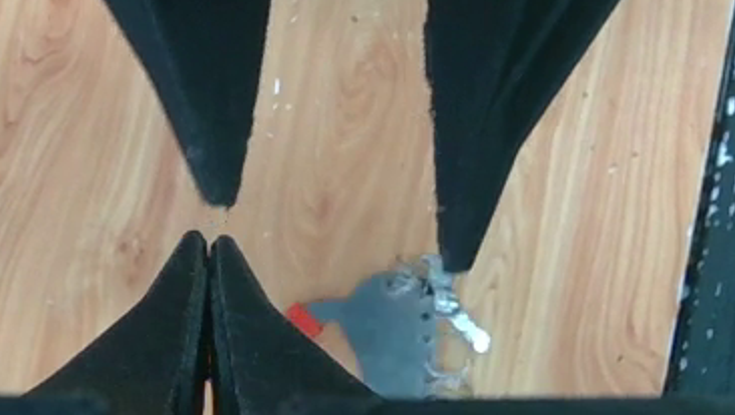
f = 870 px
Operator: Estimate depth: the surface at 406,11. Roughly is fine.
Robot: 46 cm.
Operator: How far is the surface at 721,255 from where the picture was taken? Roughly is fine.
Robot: 43 cm.
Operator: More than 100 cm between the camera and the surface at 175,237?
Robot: No.
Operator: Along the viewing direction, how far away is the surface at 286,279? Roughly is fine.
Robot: 46 cm.
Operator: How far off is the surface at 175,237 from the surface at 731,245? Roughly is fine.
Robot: 27 cm.
